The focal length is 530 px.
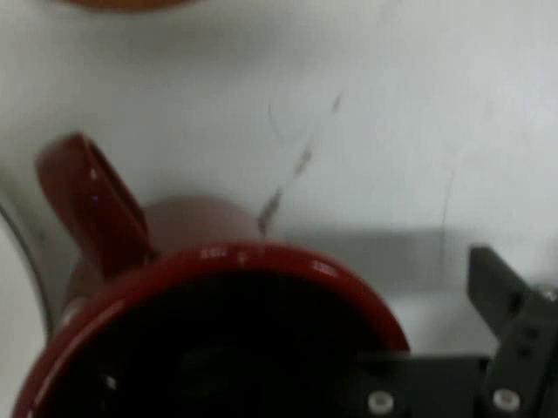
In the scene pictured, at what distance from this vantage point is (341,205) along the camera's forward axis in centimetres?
21.0

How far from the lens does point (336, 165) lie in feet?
0.679

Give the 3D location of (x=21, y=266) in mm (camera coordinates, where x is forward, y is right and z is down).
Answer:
(204, -99, 22)

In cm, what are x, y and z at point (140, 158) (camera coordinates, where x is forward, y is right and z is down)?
(20.7, -5.4, -1.9)

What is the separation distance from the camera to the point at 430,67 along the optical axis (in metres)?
0.200

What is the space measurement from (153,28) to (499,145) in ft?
0.455

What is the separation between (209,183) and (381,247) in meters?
0.074

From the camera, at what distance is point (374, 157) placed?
20.6cm

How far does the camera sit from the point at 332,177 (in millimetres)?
208

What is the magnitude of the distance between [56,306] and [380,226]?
0.135 meters

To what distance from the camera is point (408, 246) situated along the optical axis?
0.213 m

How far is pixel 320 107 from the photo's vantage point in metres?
0.203

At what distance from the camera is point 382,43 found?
199 mm

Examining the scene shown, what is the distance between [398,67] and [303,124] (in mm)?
41

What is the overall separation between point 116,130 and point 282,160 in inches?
2.55

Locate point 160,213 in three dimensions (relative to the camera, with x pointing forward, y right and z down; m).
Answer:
(0.203, -0.046, 0.002)

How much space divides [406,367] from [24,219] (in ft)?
0.528

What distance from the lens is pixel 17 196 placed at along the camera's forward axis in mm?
205
